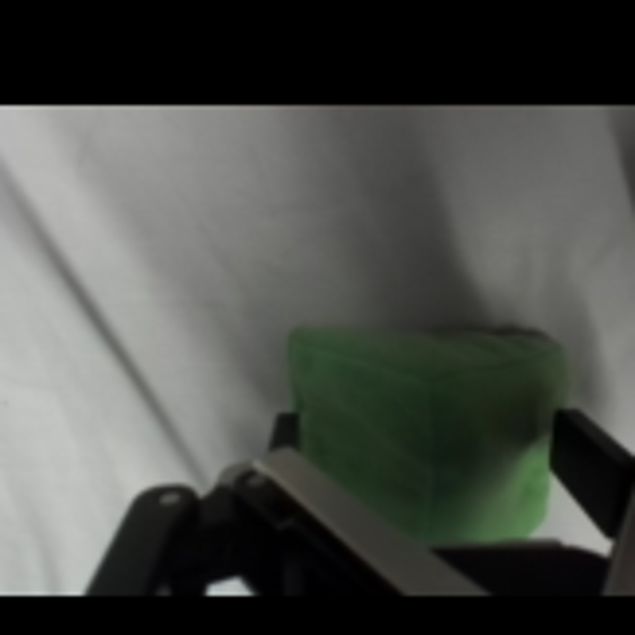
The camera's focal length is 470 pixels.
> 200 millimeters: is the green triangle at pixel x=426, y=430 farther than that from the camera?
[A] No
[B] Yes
A
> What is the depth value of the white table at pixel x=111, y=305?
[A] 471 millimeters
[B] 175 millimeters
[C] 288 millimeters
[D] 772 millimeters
B
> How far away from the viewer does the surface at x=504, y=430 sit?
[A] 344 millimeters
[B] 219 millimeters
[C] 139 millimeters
C
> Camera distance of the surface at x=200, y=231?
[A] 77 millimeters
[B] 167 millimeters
B
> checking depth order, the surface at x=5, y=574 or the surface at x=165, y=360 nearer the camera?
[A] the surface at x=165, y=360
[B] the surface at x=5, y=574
A
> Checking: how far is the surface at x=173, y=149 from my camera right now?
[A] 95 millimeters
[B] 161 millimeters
B
